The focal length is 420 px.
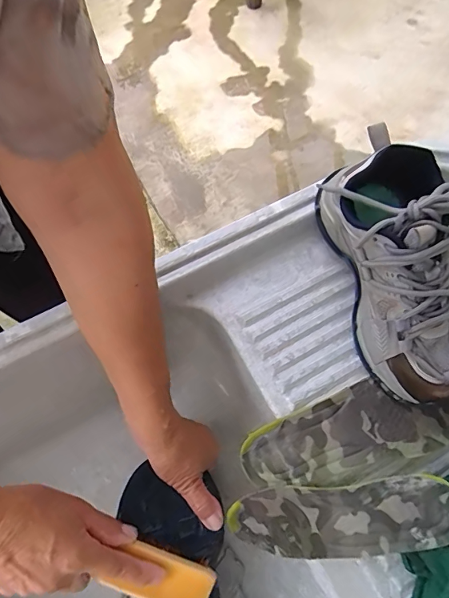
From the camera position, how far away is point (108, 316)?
332 millimetres

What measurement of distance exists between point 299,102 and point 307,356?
62.95 inches

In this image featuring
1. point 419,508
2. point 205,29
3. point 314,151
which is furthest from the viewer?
point 205,29

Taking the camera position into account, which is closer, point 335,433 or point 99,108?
point 99,108

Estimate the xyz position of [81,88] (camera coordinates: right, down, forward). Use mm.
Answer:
(-76, -113, 245)

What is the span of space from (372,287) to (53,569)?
0.34 metres

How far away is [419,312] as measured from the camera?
13.01 inches

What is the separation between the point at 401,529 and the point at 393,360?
0.448 feet

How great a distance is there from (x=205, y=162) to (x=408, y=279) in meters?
1.41

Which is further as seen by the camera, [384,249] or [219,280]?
[219,280]

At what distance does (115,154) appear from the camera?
301 mm

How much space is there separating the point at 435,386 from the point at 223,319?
205 mm

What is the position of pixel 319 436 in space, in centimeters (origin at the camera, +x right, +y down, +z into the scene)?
(8.5, 12.3, 36.1)

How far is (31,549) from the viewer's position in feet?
1.08

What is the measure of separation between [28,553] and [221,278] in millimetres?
285

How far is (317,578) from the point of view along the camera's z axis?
0.42 meters

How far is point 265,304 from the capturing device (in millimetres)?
423

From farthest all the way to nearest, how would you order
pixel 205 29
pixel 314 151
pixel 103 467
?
pixel 205 29 > pixel 314 151 > pixel 103 467

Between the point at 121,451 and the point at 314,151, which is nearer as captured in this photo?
the point at 121,451

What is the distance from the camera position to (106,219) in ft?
0.97

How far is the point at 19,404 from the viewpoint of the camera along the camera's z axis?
47.8 centimetres

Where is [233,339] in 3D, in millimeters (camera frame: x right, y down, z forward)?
(10, 40, 415)

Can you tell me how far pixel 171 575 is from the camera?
377mm
